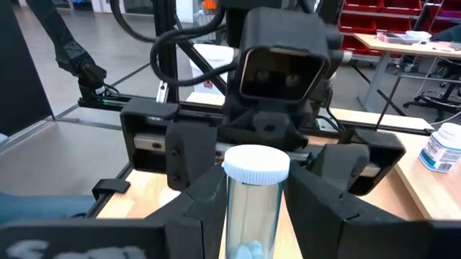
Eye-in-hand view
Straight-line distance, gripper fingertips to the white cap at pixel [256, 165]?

2.3 cm.

